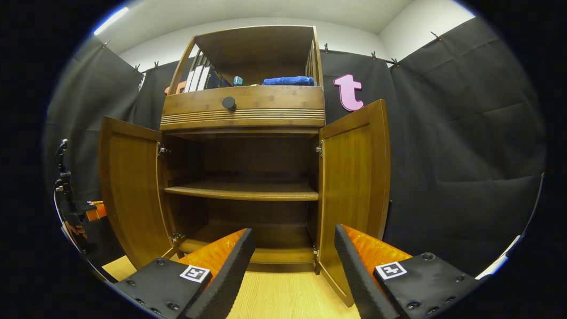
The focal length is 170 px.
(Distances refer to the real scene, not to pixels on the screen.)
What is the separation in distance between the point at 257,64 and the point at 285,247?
3.492 ft

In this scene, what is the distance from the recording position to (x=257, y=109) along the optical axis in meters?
0.472

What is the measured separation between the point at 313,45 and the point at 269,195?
0.693m

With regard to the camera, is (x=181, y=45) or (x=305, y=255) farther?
(x=181, y=45)

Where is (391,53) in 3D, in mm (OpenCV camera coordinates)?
(1332, -1500, 1390)

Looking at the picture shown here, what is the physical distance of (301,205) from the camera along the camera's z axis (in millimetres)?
837

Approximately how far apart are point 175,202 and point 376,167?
647 mm

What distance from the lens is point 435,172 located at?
2.172ft

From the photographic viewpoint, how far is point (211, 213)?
0.802 metres

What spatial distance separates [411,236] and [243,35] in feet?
5.003

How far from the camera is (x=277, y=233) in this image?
75.6cm

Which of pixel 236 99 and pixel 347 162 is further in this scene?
pixel 236 99

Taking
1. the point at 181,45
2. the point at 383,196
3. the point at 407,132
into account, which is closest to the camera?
the point at 383,196

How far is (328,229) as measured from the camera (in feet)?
1.433

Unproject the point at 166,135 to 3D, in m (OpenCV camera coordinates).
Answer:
(-0.406, -0.089, 0.480)

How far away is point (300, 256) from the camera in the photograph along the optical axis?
556mm

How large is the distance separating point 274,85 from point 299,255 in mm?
692

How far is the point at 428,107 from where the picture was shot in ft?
2.333

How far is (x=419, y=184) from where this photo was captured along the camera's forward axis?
759 millimetres

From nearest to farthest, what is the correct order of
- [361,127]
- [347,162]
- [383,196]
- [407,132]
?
[383,196] < [361,127] < [347,162] < [407,132]

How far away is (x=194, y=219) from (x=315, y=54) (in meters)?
0.948

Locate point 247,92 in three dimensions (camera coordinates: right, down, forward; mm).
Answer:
(-110, -231, 473)

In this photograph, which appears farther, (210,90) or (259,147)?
(259,147)
